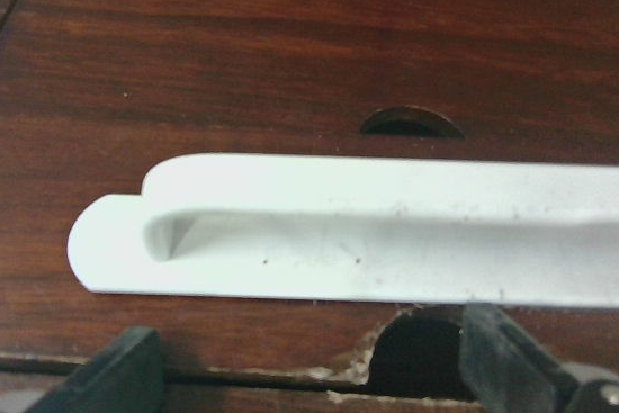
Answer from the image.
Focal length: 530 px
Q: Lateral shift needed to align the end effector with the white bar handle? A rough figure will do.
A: Right 1 cm.
